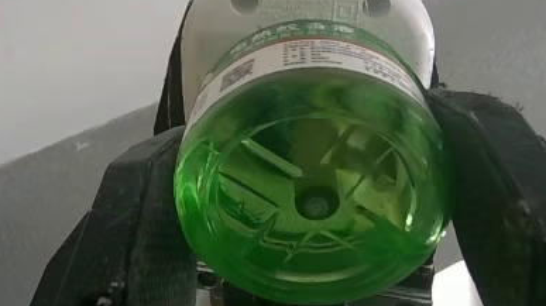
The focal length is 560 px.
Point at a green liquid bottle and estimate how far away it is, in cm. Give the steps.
Position in the image: (312, 167)
Opposite edges: (307, 304), (319, 22)
Size in pixels = sqrt((319 - 307)^2 + (304 - 22)^2) = 282 px
Physical size ≈ 4.7 cm
Distance = focal length * physical size / size in pixels = 560 * 4.7 / 282 = 9.3 cm
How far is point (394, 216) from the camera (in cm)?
8.7
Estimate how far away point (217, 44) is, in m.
0.110
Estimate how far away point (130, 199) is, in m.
0.076
